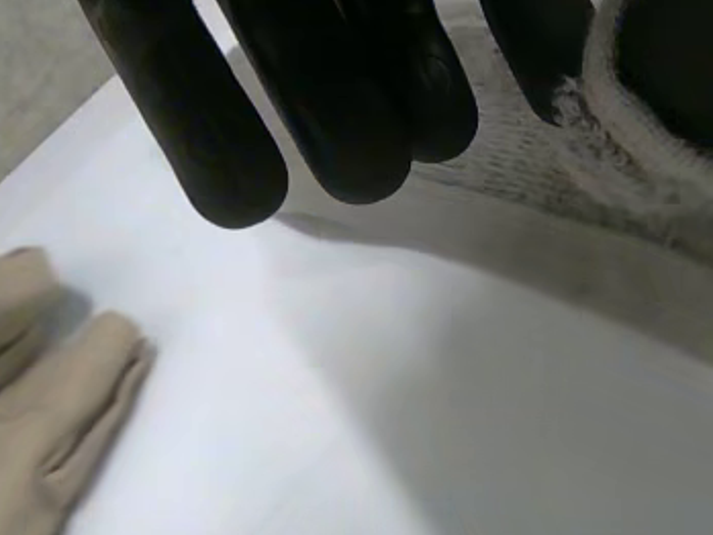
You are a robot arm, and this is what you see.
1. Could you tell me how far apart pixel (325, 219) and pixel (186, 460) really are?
approx. 8.7 centimetres
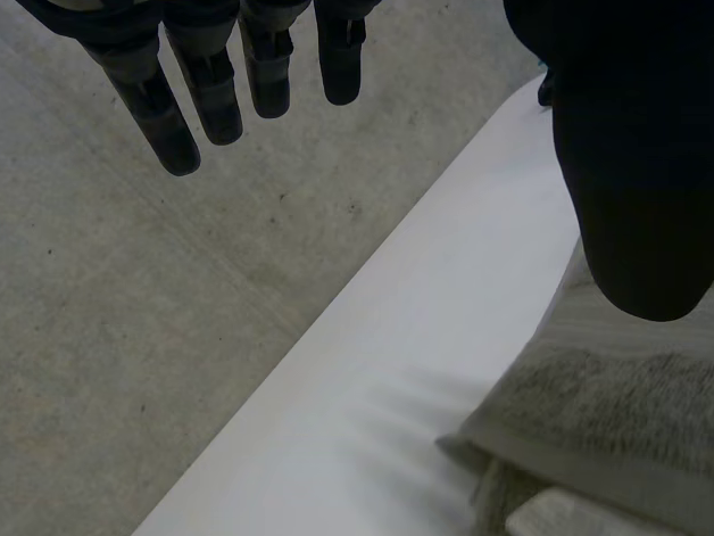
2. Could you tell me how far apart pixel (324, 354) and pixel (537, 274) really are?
approx. 28.6 centimetres
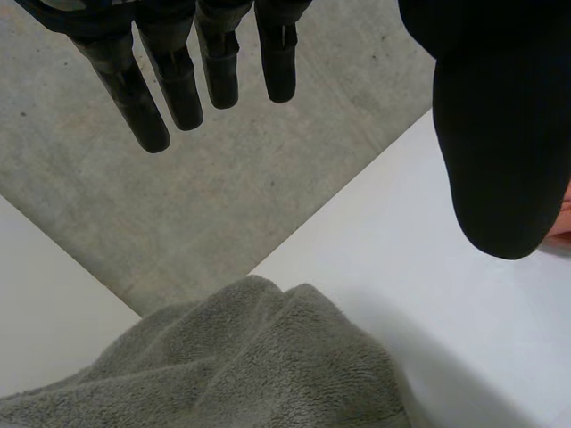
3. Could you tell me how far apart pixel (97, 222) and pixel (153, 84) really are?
approx. 26.6 centimetres
